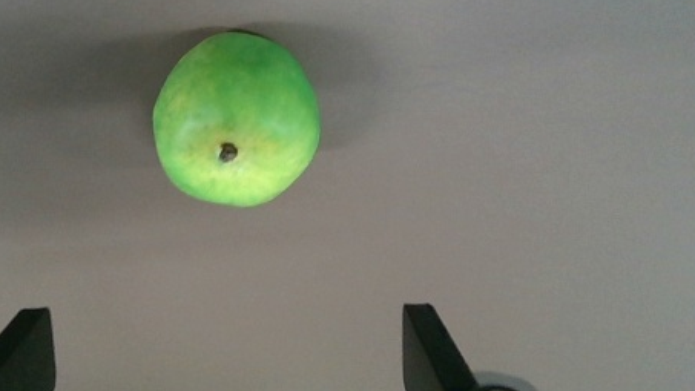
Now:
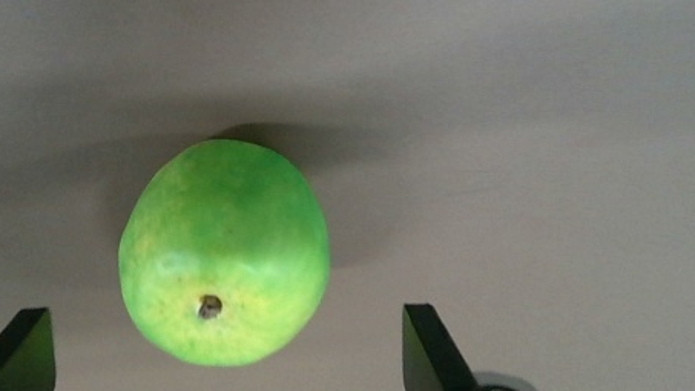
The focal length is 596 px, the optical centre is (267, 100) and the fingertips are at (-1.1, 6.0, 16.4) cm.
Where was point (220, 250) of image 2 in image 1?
[238, 105]
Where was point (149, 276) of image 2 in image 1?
[182, 126]
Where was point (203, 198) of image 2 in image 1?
[223, 67]
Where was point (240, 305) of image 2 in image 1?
[252, 149]
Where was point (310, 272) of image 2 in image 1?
[306, 126]
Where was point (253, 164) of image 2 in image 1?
[261, 48]
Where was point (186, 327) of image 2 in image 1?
[209, 168]
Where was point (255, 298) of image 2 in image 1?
[264, 142]
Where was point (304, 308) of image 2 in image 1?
[301, 156]
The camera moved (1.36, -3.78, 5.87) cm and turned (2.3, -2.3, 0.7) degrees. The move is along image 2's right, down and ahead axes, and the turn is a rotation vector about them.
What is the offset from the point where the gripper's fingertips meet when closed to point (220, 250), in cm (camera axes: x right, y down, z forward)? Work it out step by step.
In image 1: (238, 105)
Lens distortion: small
Without the rotation = (238, 105) rotated by (-2.3, 2.3, -0.7) degrees = (262, 129)
Parallax in y = 129 − 250 = -121 px
Pixels from centre = 129 − 100 = 29 px
Depth = (focal length × move down − pixels from centre × move ahead) / parallax = (596 × (-3.78) − 29 × 5.87) / (-121) = (-2252.88 − 170.23) / (-121) = -2423.11 / (-121) = 20.0 cm
Right of the camera = (x − centre x) × depth / focal length = (220 − 267) × 20.0 / 596 = -1.6 cm
Down from the camera = (y − centre y) × depth / focal length = (250 − 100) × 20.0 / 596 = 5.0 cm
From the fingertips = (right, down, depth) − fingertips = (-1.6, 5.0, 20.0) − (-1.1, 6.0, 16.4) = (-0.5, -1.0, 3.6) cm
Between the fingers? no
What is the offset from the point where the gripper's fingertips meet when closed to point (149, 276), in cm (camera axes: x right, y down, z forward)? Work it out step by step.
In image 1: (182, 126)
Lens distortion: small
Without the rotation = (182, 126) rotated by (-2.3, 2.3, -0.7) degrees = (207, 151)
Parallax in y = 151 − 276 = -125 px
Pixels from centre = 151 − 100 = 51 px
Depth = (focal length × move down − pixels from centre × move ahead) / parallax = (596 × (-3.78) − 51 × 5.87) / (-125) = (-2252.88 − 299.37) / (-125) = -2552.25 / (-125) = 20.4 cm
Right of the camera = (x − centre x) × depth / focal length = (149 − 267) × 20.4 / 596 = -4.0 cm
Down from the camera = (y − centre y) × depth / focal length = (276 − 100) × 20.4 / 596 = 6.0 cm
From the fingertips = (right, down, depth) − fingertips = (-4.0, 6.0, 20.4) − (-1.1, 6.0, 16.4) = (-2.9, 0.0, 4.0) cm
Between the fingers? no
